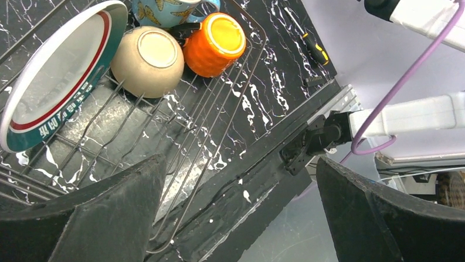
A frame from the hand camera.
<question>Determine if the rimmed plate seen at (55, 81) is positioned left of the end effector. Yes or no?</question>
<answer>yes</answer>
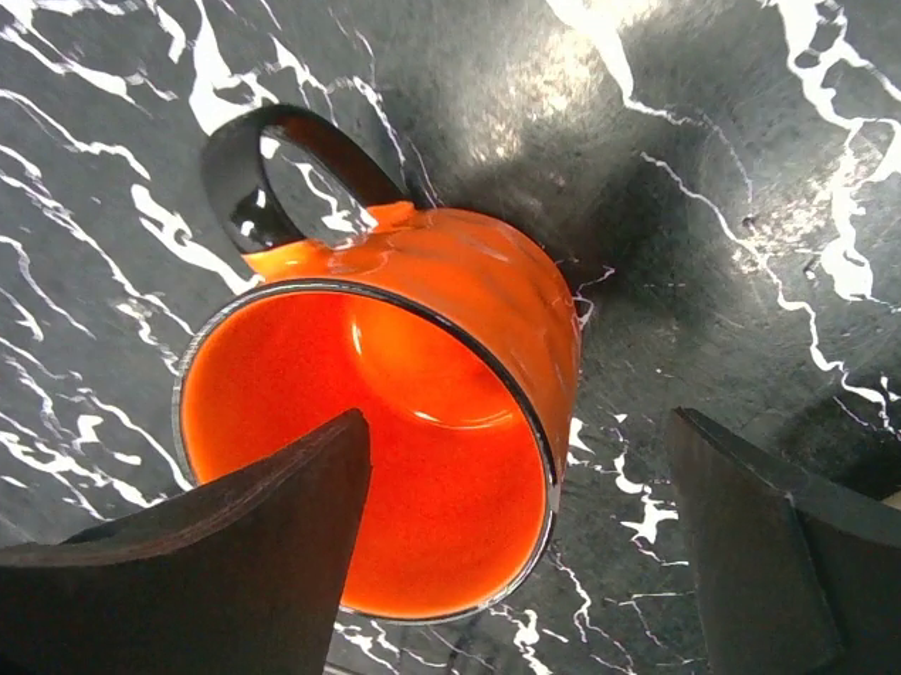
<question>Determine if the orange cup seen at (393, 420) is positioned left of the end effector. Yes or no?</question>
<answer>yes</answer>
